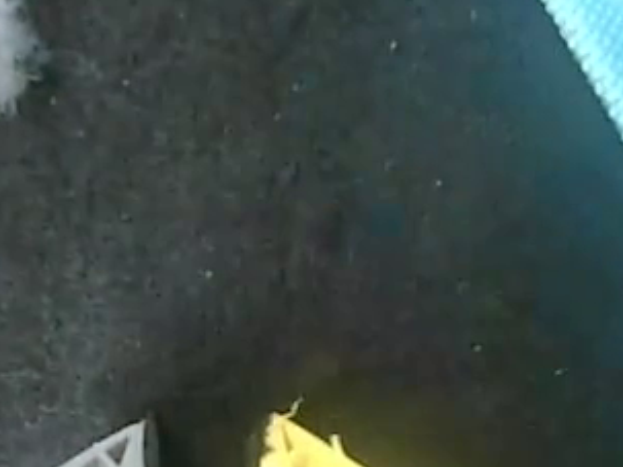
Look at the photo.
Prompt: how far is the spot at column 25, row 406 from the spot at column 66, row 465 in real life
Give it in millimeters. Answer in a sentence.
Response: The spot at column 66, row 465 and the spot at column 25, row 406 are 10 mm apart.

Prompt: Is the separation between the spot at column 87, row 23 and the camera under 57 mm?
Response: no

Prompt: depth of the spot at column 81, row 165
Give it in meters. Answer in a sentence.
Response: The camera sees the spot at column 81, row 165 at a depth of 0.109 m.

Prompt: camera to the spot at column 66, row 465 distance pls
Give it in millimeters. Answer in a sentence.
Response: In camera coordinates, the spot at column 66, row 465 has a depth of 108 mm.

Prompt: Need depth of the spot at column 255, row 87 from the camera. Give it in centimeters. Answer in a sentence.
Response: The spot at column 255, row 87 lies at roughly 11.0 cm from the camera.

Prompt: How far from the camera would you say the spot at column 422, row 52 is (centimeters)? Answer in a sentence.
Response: From where the picture was taken, the spot at column 422, row 52 is about 11.1 cm away.

